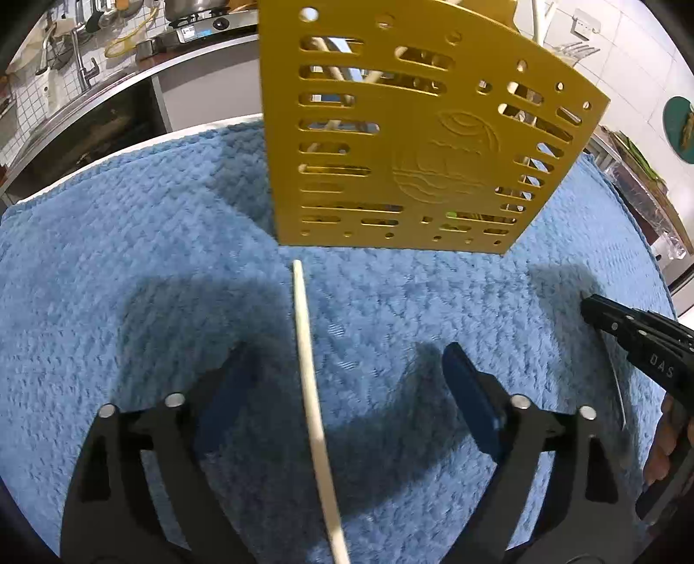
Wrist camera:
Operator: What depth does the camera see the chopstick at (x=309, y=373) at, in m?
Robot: 0.111
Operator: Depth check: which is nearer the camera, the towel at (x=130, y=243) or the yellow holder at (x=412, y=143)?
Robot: yellow holder
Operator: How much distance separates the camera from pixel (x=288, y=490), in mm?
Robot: 84
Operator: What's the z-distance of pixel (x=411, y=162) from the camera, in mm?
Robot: 102
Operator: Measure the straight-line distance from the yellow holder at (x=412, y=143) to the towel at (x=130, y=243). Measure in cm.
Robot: 17.6
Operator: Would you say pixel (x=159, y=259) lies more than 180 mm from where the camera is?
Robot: No
